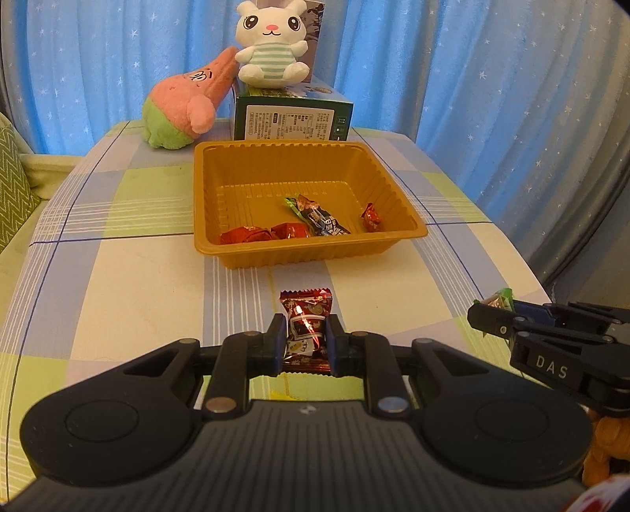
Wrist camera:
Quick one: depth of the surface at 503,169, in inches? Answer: 33.9 inches
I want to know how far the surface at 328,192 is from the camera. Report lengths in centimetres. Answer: 45.7 centimetres
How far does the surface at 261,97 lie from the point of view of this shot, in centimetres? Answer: 41.8 centimetres
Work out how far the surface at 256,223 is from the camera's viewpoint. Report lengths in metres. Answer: 0.382 metres
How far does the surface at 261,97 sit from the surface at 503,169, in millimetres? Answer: 896 millimetres
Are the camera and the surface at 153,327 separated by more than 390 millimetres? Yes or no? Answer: no
